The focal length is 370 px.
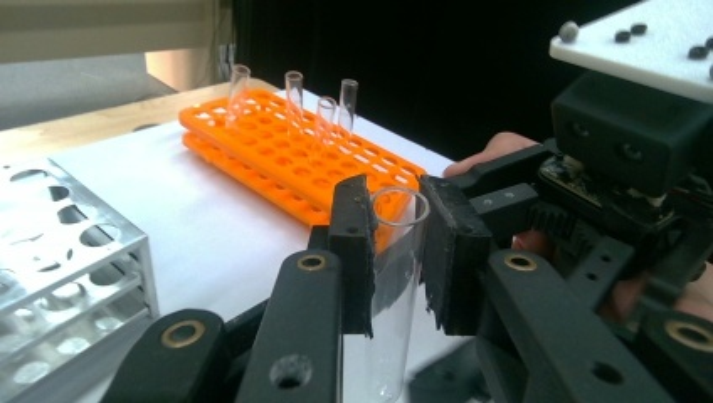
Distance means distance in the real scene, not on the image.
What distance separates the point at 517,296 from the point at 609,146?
0.089m

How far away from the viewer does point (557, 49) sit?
122mm

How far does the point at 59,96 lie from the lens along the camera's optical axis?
169.0cm

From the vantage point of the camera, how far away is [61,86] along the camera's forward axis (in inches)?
69.50

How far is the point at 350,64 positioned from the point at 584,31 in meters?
1.233

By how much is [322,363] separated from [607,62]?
12.0cm

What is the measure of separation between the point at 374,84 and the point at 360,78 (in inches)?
2.37

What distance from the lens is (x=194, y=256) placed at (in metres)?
0.292

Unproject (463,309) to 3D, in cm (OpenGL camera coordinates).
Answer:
(2.4, -2.5, -8.3)

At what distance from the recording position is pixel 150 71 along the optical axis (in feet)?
6.716

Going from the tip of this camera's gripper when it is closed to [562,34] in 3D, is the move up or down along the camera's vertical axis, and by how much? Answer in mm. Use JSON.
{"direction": "up", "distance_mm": 58}

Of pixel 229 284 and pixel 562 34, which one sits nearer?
pixel 562 34

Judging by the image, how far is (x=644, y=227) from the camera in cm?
12.0

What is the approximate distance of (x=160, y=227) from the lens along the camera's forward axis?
0.307 m

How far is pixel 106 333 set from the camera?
21.7 centimetres

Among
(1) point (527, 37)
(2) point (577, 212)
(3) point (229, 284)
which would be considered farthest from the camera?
(1) point (527, 37)

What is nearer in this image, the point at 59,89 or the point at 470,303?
the point at 470,303

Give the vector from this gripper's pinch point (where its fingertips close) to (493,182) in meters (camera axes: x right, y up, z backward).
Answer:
(0.051, 0.011, -0.050)

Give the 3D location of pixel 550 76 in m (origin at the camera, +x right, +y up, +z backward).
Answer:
(0.490, 0.316, -0.914)

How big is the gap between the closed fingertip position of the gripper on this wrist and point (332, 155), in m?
0.265

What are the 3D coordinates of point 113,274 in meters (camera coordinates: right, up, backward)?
(-0.138, -0.042, -0.206)

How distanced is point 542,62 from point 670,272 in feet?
3.114

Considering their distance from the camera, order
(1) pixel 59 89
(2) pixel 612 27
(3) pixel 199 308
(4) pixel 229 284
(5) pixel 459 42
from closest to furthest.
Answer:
(2) pixel 612 27, (3) pixel 199 308, (4) pixel 229 284, (5) pixel 459 42, (1) pixel 59 89

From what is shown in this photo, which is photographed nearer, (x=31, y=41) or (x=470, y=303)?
(x=470, y=303)

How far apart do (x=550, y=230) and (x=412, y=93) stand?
108.3cm

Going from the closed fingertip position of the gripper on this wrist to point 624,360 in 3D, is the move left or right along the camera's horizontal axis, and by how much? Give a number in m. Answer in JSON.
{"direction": "right", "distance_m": 0.025}

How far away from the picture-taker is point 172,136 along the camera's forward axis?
1.365 ft
